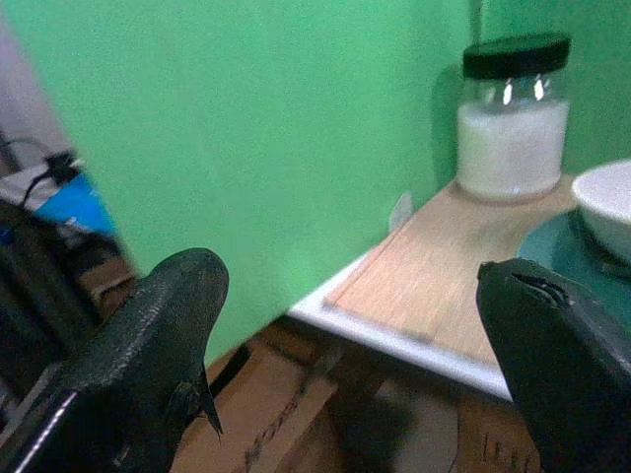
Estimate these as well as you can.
pixel (x=494, y=266) vs pixel (x=281, y=324) farther: pixel (x=281, y=324)
further back: pixel (x=138, y=245) or pixel (x=319, y=81): pixel (x=319, y=81)
depth reading for pixel (x=336, y=58): 306 mm
more distant: pixel (x=409, y=307) or pixel (x=521, y=320): pixel (x=409, y=307)
